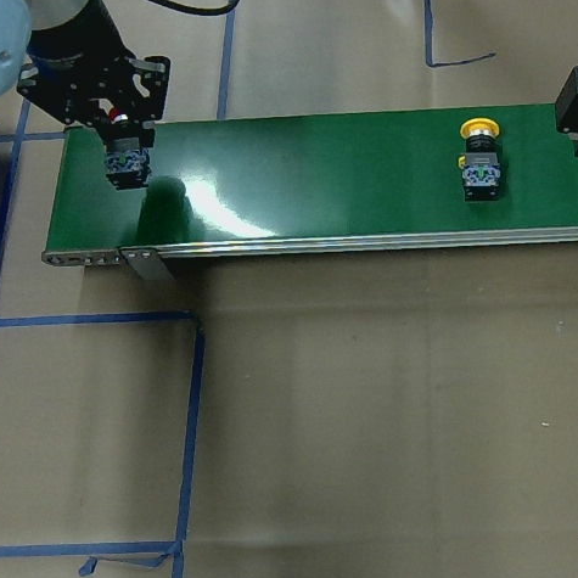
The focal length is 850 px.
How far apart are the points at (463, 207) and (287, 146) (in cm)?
20.1
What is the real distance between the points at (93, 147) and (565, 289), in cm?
52.2
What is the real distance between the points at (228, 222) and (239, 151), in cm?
8.7
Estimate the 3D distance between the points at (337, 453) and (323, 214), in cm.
23.9
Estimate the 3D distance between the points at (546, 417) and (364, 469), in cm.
18.4
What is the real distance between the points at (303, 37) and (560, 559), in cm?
68.2
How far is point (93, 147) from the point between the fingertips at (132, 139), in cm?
9.7
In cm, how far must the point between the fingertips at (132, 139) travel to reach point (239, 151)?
11.2
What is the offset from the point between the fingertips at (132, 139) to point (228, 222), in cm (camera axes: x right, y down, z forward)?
8.9, 7.8, 2.7
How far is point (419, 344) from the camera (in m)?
0.868
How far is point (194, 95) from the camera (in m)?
1.022
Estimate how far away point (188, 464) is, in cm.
83.0
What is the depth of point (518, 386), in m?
0.844
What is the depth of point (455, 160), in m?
0.871
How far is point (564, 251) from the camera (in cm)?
90.1
